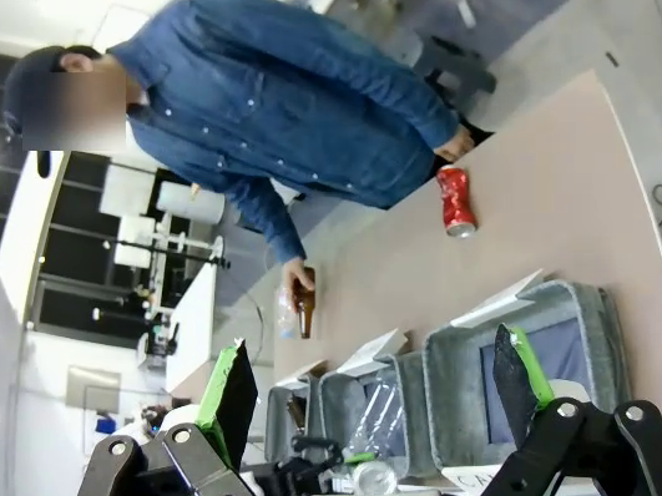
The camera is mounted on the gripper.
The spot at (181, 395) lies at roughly 8 feet from the camera.
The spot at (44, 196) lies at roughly 19 feet from the camera.
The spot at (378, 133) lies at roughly 3 feet from the camera.
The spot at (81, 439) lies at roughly 16 feet from the camera.
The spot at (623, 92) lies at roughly 4 feet from the camera.
